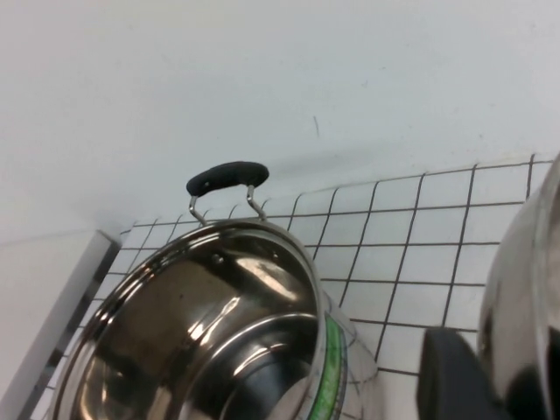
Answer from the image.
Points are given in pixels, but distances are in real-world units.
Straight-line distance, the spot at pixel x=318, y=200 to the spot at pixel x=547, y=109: 0.232 metres.
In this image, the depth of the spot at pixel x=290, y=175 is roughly 0.569 metres.
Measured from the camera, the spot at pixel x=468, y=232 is 0.447 metres away.
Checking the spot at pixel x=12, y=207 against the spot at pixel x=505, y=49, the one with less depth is the spot at pixel x=505, y=49.
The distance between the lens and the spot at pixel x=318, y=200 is 0.565 metres.
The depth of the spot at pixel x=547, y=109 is 0.417 metres.
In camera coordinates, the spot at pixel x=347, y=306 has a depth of 0.468 metres.
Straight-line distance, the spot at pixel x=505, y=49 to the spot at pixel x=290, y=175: 0.249 metres.
